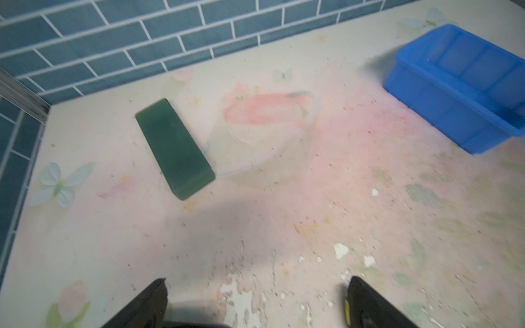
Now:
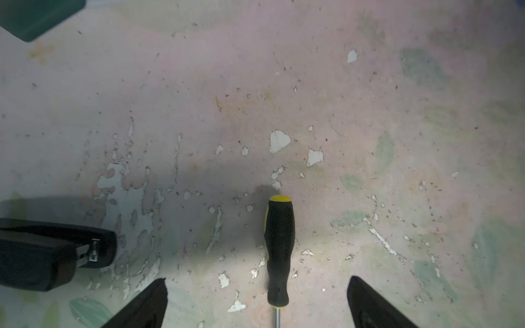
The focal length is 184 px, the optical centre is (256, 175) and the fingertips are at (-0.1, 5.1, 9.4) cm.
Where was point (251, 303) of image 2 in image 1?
out of view
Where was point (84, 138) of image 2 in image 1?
[213, 256]
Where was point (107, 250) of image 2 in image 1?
out of view
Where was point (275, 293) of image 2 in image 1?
out of view
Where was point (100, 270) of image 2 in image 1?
out of view
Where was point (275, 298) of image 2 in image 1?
out of view
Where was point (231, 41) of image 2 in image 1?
[298, 190]
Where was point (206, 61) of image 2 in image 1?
[285, 203]
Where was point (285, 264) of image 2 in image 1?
out of view
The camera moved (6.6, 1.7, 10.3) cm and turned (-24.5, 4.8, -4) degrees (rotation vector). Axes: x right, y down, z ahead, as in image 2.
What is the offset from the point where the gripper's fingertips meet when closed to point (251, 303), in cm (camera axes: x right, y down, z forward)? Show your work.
Same point in image 1: out of view, so can't triangulate
Estimated depth: about 15.9 cm
Right of the camera: about -0.4 cm
Down from the camera: about 10.3 cm
From the fingertips = (right, down, depth) - fingertips = (-0.4, 10.3, 15.9) - (-0.1, 5.1, 9.4) = (-0.3, 5.2, 6.5) cm
Would closing now pinch that exact spot? no
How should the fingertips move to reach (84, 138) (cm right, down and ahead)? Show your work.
Same point in image 1: (213, 256)
Lens distortion: small
With the camera's turn undone = (213, 256) rotated by (24.5, -4.8, 4) degrees = (198, 170)
Parallax in x = 198 - 84 = 114 px
Pixels from centre = 198 - 256 = -58 px
Depth = (focal length * move right - pixels from centre * move ahead) / parallax = (184 * 6.6 - (-58) * 10.3) / 114 = (1214.4 - (-597.4)) / 114 = 1811.8 / 114 = 15.9 cm
Right of the camera = (x - centre x) * depth / focal length = (84 - 256) * 15.9 / 184 = -14.9 cm
Down from the camera = (y - centre y) * depth / focal length = (138 - 175) * 15.9 / 184 = -3.2 cm
From the fingertips = (right, down, depth) - fingertips = (-14.9, -3.2, 15.9) - (-0.1, 5.1, 9.4) = (-14.8, -8.3, 6.5) cm
Would closing now pinch that exact spot? no
